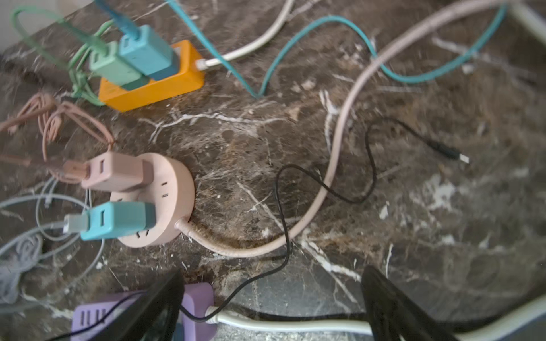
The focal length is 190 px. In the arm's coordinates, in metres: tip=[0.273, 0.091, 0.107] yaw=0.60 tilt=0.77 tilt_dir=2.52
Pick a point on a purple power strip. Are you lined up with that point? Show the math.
Purple power strip: at (198, 300)
Where the gripper would land if lowered straight down: (302, 249)
Offset right in the picture ≈ -0.098 m
Offset up in the picture ≈ -0.044 m
Picture right, in the arm's axes = (cos(yaw), sin(yaw)) = (cos(0.60), sin(0.60)) = (0.825, 0.565)
Picture up, in the arm's axes = (-sin(yaw), cos(yaw)) = (-0.565, 0.825)
Move = offset right · picture right + offset up · picture up = -0.098 · (0.825, 0.565) + (-0.044) · (-0.565, 0.825) = (-0.056, -0.092) m
New position = tip + move = (0.273, 0.091) + (-0.056, -0.092) = (0.217, -0.001) m
Distance to move = √((-0.056)² + (-0.092)²) = 0.108 m
Lined up (within 0.02 m)? 0.108 ≥ 0.02, so no
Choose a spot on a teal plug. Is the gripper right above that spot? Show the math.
Teal plug: at (116, 219)
Where the gripper would land if lowered straight down: (302, 249)
Offset right in the picture ≈ -0.151 m
Offset up in the picture ≈ 0.026 m
Picture right, in the arm's axes = (cos(yaw), sin(yaw)) = (cos(0.60), sin(0.60)) = (0.825, 0.565)
Picture up, in the arm's axes = (-sin(yaw), cos(yaw)) = (-0.565, 0.825)
Move = offset right · picture right + offset up · picture up = -0.151 · (0.825, 0.565) + 0.026 · (-0.565, 0.825) = (-0.139, -0.064) m
New position = tip + move = (0.273, 0.091) + (-0.139, -0.064) = (0.134, 0.027) m
Distance to move = √((-0.139)² + (-0.064)²) = 0.153 m
Lined up (within 0.02 m)? 0.153 ≥ 0.02, so no
